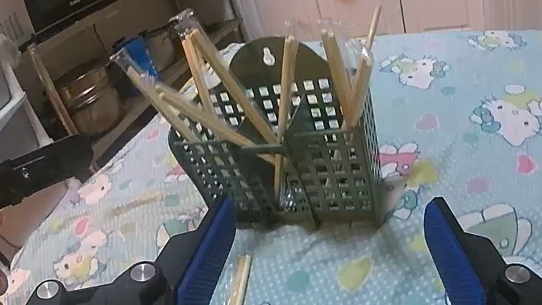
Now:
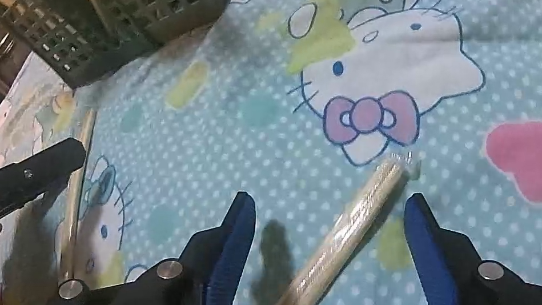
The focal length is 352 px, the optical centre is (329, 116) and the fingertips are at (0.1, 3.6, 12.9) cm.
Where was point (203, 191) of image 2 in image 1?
out of view
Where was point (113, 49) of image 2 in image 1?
[276, 212]
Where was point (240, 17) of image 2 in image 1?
[401, 232]
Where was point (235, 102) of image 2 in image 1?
[398, 298]
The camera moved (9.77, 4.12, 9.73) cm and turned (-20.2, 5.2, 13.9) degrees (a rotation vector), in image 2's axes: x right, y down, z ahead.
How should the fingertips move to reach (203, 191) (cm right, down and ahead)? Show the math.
Same point in image 1: out of view, so can't triangulate
Depth ≈ 15.3 cm
Right of the camera ≈ -5.8 cm
Down from the camera ≈ 3.5 cm
Offset = (right, down, depth) - fingertips = (-5.8, 3.5, 15.3) - (0.1, 3.6, 12.9) = (-5.9, -0.1, 2.4) cm
Is that point where the fingertips would close? no
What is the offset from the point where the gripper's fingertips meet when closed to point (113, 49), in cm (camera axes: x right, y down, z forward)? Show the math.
Same point in image 1: (276, 212)
Lens distortion: too large to triangulate
Depth ≈ 23.4 cm
Right of the camera ≈ -16.9 cm
Down from the camera ≈ -5.2 cm
Offset = (right, down, depth) - fingertips = (-16.9, -5.2, 23.4) - (0.1, 3.6, 12.9) = (-17.0, -8.8, 10.5) cm
Is that point where the fingertips would close? no
